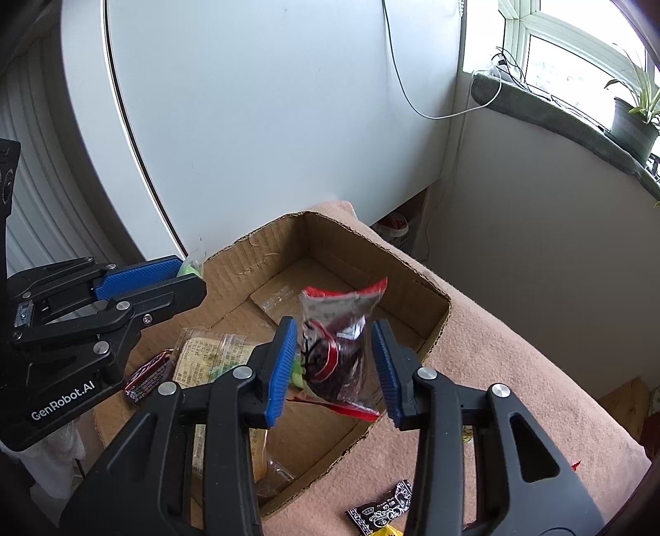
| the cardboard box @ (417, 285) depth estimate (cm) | 18.0 |
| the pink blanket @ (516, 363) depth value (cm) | 17.9 |
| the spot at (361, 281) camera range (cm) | 23.3 |
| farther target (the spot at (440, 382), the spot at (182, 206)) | spot at (182, 206) |
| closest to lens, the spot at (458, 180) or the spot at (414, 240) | spot at (458, 180) |
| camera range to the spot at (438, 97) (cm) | 41.7 |
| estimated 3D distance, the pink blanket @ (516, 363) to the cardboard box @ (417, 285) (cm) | 13.7 |
